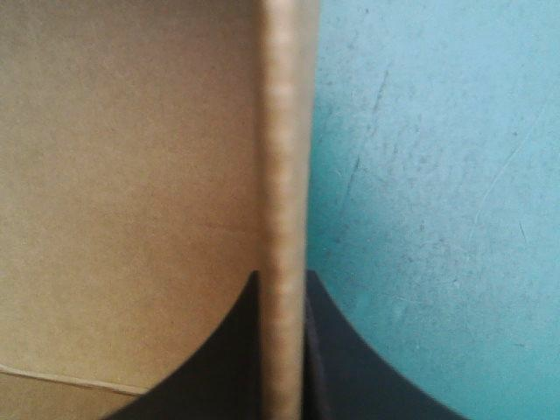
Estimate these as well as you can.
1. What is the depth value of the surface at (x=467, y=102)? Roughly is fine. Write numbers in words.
twenty-five centimetres
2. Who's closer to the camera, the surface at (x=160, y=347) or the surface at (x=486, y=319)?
the surface at (x=160, y=347)
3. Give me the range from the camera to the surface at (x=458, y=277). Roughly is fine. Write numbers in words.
twenty-five centimetres
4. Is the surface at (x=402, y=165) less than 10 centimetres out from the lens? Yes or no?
no
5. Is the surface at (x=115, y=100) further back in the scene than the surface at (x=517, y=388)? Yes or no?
no
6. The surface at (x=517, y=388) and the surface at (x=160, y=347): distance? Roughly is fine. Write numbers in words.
twenty centimetres
